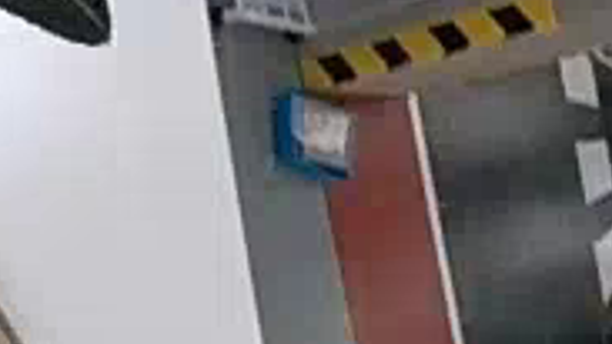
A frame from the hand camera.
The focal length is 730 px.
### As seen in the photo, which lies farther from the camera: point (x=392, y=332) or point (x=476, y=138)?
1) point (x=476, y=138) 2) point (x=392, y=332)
1

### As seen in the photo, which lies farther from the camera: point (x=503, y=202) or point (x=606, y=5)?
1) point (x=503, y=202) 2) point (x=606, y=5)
1

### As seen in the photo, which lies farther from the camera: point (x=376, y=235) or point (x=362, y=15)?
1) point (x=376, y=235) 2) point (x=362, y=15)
1

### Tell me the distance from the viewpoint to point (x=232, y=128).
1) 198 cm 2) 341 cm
1

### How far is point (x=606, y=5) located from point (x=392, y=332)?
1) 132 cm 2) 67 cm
1

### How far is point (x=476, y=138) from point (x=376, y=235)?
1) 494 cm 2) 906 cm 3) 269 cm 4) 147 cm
4

